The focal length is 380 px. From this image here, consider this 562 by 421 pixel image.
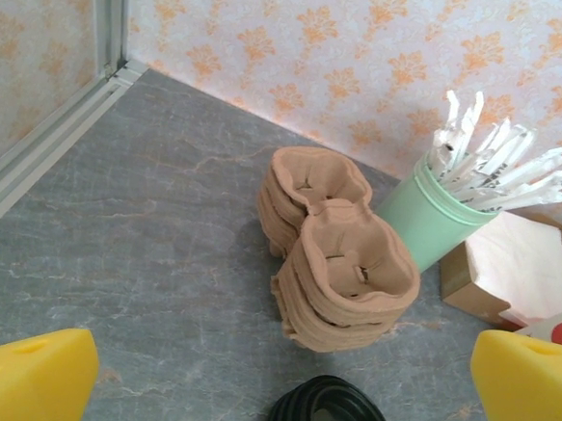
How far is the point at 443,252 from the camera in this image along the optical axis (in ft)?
1.522

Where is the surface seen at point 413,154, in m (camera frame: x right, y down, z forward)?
(0.222, -0.094, 0.636)

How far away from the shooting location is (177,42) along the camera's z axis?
1.925 feet

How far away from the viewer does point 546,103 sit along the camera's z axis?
20.84 inches

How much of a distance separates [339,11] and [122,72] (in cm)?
34.7

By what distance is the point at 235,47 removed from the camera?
0.573 metres

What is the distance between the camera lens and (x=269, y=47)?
0.561 metres

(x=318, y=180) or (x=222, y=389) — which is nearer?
(x=222, y=389)

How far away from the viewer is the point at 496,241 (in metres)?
0.555

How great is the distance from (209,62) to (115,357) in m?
0.451

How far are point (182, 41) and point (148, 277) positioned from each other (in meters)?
0.382

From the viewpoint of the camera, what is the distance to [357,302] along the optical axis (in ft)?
1.021

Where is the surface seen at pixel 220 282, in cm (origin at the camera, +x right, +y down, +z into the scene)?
(-6.7, 8.0, 42.1)

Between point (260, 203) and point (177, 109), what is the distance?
23.1 cm

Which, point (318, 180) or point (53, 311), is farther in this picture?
point (318, 180)

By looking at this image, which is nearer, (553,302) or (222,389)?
(222,389)

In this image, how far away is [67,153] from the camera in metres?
0.454
